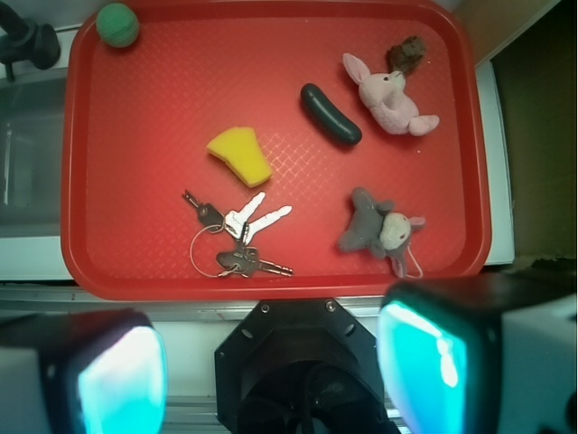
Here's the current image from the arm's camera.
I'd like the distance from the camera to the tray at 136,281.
Approximately 27.5 cm
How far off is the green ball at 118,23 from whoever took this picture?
Approximately 26.6 cm
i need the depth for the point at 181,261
Approximately 28.1 cm
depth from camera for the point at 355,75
Approximately 27.5 cm
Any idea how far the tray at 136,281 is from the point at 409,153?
Approximately 29.3 cm
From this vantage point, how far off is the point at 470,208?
Approximately 28.9 cm
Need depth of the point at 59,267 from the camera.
Approximately 28.0 cm
